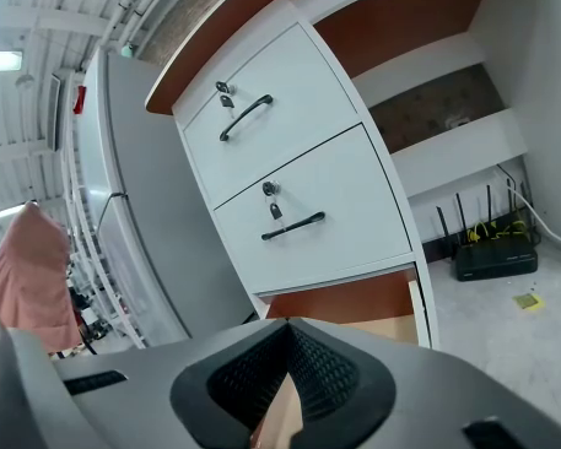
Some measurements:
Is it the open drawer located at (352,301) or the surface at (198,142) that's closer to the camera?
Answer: the open drawer located at (352,301)
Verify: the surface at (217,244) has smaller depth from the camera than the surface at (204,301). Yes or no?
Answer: no
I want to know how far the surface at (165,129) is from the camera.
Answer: 716 millimetres
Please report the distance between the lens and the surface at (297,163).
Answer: 241 millimetres
